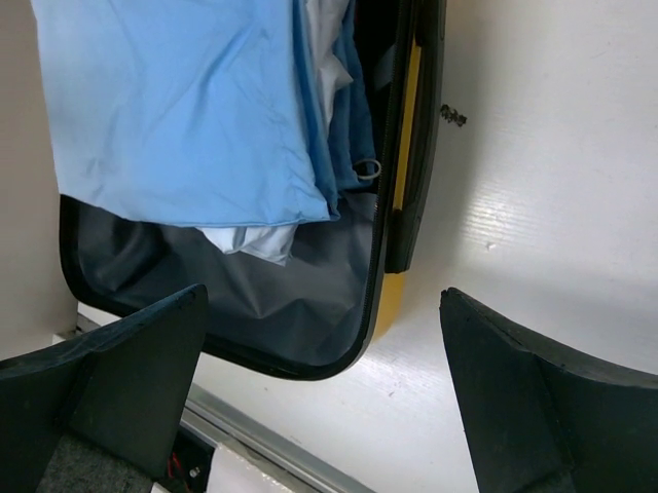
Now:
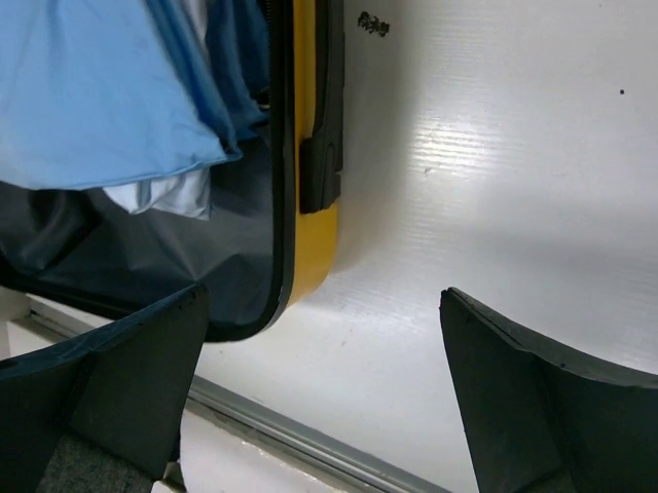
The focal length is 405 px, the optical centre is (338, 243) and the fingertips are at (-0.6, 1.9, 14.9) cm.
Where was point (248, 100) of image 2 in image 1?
[350, 171]
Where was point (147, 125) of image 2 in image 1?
[263, 183]
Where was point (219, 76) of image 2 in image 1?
[331, 150]
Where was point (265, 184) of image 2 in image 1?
[342, 240]
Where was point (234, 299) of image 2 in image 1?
[302, 340]
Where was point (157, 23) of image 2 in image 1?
[299, 108]
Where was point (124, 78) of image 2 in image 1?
[253, 144]
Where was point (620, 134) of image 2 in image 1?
out of view
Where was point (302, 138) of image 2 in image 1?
[395, 209]
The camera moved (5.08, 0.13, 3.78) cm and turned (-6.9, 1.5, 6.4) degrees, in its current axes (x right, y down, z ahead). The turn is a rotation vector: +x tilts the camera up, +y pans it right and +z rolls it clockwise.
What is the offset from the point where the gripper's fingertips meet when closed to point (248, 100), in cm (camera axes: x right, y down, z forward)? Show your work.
Match in image 1: (350, 171)
Lens distortion: small
With the camera's turn undone = (350, 171) rotated by (6.9, -1.5, -6.4) degrees = (328, 119)
Parallax in x = 328 - 248 = 80 px
Pixels from centre = 328 - 338 = -10 px
Depth = (focal length × move right - pixels from centre × move ahead) / parallax = (405 × 5.08 - (-10) × 3.78) / 80 = (2057.4 - (-37.8)) / 80 = 2095.2 / 80 = 26.2 cm
Right of the camera ≈ -5.9 cm
Down from the camera ≈ -9.4 cm
From the fingertips = (right, down, depth) - fingertips = (-5.9, -9.4, 26.2) - (-0.6, 1.9, 14.9) = (-5.3, -11.3, 11.3) cm
Between the fingers? no
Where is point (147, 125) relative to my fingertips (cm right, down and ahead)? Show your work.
Match in image 1: (263, 183)
Lens distortion: small
With the camera's turn undone = (263, 183) rotated by (6.9, -1.5, -6.4) degrees = (241, 141)
Parallax in x = 241 - 147 = 94 px
Pixels from centre = 241 - 338 = -97 px
Depth = (focal length × move right - pixels from centre × move ahead) / parallax = (405 × 5.08 - (-97) × 3.78) / 94 = (2057.4 - (-366.66)) / 94 = 2424.06 / 94 = 25.8 cm
Right of the camera = (x - centre x) × depth / focal length = (147 - 338) × 25.8 / 405 = -12.2 cm
Down from the camera = (y - centre y) × depth / focal length = (125 - 243) × 25.8 / 405 = -7.5 cm
From the fingertips = (right, down, depth) - fingertips = (-12.2, -7.5, 25.8) - (-0.6, 1.9, 14.9) = (-11.6, -9.4, 10.9) cm
Between the fingers? no
